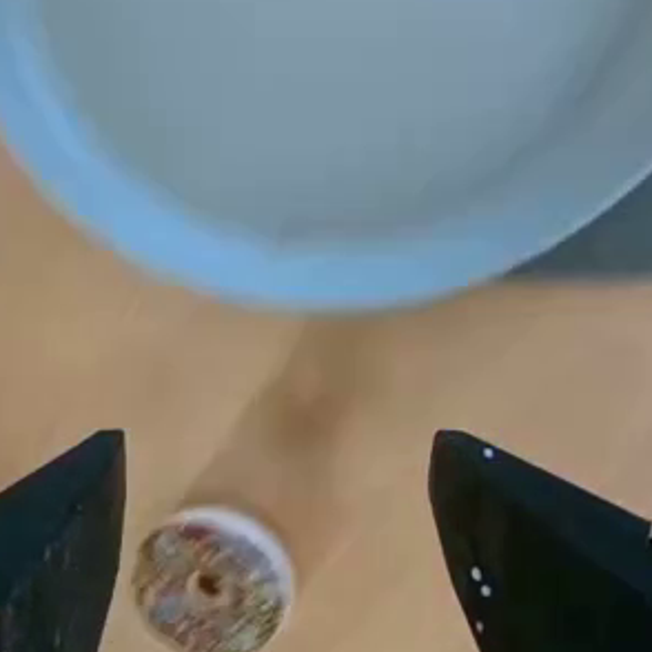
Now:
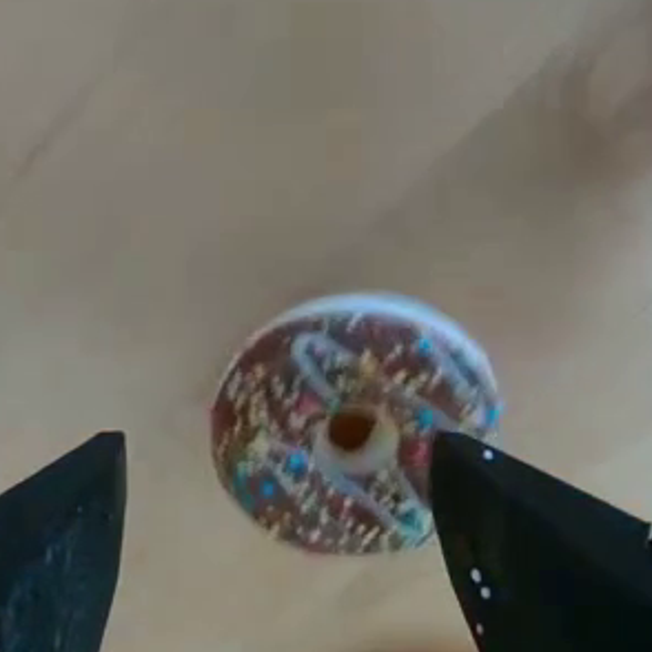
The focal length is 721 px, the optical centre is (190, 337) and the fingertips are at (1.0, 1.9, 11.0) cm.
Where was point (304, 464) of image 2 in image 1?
[179, 602]
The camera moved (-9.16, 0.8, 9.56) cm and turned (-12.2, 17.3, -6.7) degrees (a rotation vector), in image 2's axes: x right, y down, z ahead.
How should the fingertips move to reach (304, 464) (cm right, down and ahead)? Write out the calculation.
Same point in image 1: (179, 602)
Lens distortion: small
Without the rotation = (179, 602) rotated by (12.2, -17.3, 6.7) degrees = (-63, 431)
Parallax in x = -63 - 304 = -367 px
Pixels from centre = -63 - 190 = -253 px
Depth = (focal length * move right - pixels from centre * move ahead) / parallax = (721 * (-9.16) - (-253) * 9.56) / (-367) = (-6604.36 - (-2418.68)) / (-367) = -4185.68 / (-367) = 11.4 cm
Right of the camera = (x - centre x) * depth / focal length = (304 - 190) * 11.4 / 721 = 1.8 cm
Down from the camera = (y - centre y) * depth / focal length = (464 - 337) * 11.4 / 721 = 2.0 cm
Offset = (right, down, depth) - fingertips = (1.8, 2.0, 11.4) - (1.0, 1.9, 11.0) = (0.8, 0.1, 0.4) cm
Between the fingers? yes
